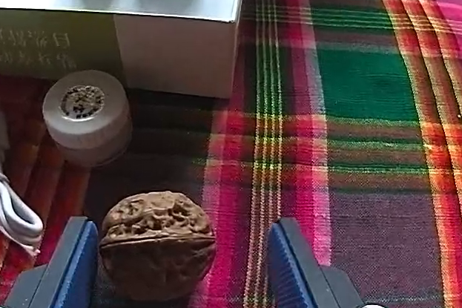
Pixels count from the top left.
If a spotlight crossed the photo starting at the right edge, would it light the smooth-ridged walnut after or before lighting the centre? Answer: After
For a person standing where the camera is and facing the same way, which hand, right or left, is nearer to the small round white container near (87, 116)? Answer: Left
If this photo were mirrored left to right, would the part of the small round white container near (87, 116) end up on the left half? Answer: No
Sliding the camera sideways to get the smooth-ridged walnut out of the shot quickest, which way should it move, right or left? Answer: Right
